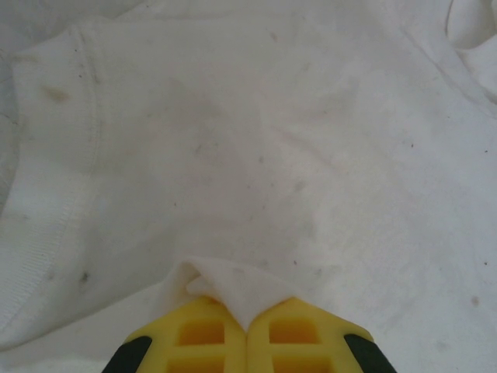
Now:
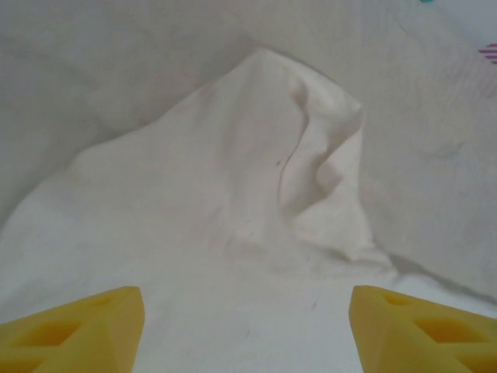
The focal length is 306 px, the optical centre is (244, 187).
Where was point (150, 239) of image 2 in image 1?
hidden
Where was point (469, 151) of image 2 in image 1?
out of view
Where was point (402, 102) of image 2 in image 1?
out of view
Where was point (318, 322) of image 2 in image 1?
out of view
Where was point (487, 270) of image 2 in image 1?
out of view
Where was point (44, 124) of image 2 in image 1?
[119, 178]
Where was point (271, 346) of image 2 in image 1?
out of view
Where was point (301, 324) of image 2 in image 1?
out of view
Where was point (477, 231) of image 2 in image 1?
out of view
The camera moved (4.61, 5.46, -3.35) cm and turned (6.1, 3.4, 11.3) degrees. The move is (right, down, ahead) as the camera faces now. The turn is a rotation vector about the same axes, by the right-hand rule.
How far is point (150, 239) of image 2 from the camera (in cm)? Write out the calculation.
Same point in image 1: hidden, so can't triangulate
Depth ≈ 17.5 cm
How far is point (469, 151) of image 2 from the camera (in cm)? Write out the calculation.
Same point in image 1: out of view, so can't triangulate
Depth ≈ 30.2 cm
